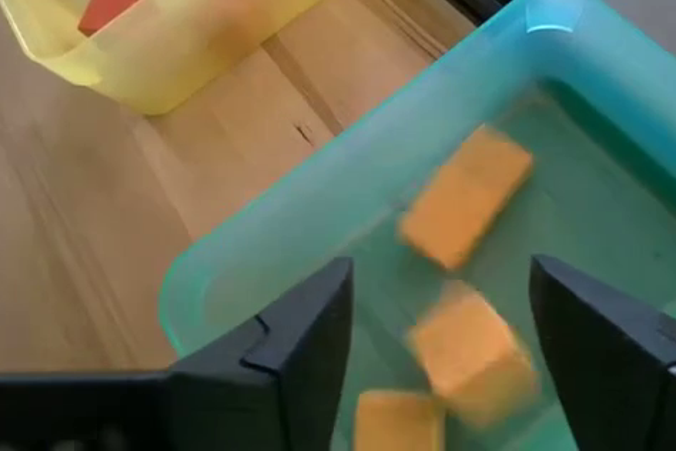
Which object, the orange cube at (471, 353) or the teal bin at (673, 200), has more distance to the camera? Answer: the teal bin
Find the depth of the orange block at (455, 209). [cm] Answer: about 20.0 centimetres
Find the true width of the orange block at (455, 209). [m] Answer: about 0.032 metres
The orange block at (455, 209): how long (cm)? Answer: about 6.4 centimetres
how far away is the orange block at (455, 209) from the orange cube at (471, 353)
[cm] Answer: about 6.3 centimetres
